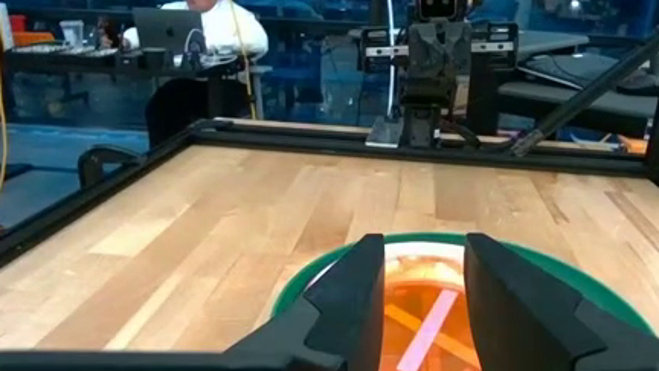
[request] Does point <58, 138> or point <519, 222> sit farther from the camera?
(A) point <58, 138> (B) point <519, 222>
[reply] (A)
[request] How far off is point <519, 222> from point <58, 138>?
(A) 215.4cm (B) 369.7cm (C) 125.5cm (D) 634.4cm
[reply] (B)
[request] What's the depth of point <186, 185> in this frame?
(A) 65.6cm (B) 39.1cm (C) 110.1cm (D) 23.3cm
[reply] (A)
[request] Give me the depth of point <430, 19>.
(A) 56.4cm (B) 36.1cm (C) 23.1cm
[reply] (A)
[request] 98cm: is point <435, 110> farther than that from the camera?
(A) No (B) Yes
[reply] (A)
